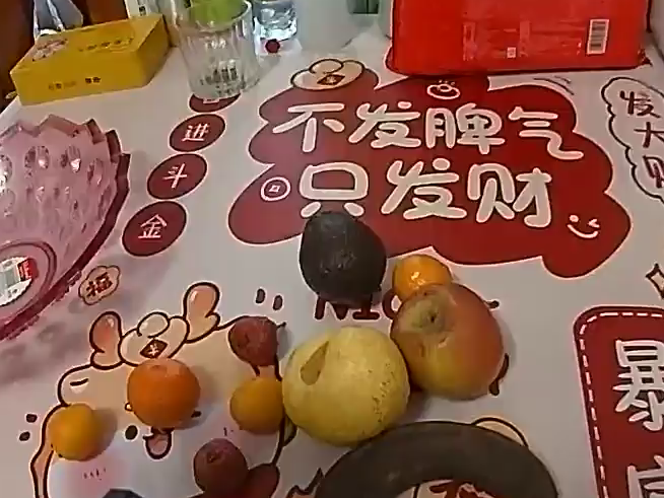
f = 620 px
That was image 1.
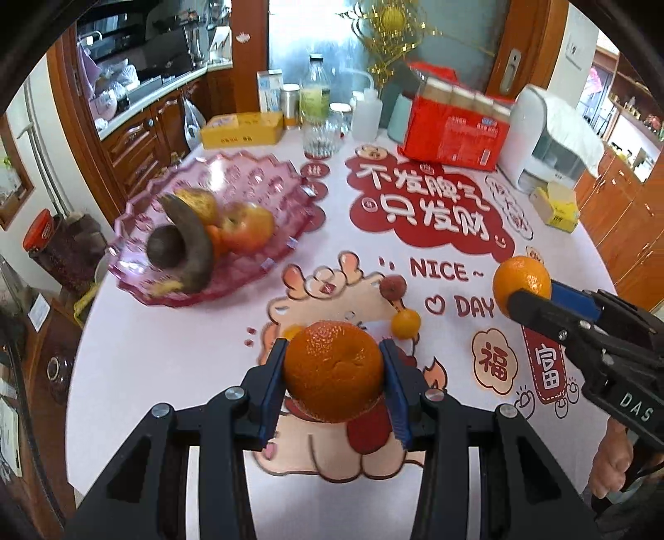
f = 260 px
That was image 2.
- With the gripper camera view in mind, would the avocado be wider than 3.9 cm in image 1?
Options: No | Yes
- Yes
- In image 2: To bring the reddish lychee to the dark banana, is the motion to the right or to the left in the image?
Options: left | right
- left
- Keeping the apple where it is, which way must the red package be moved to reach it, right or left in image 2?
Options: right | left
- left
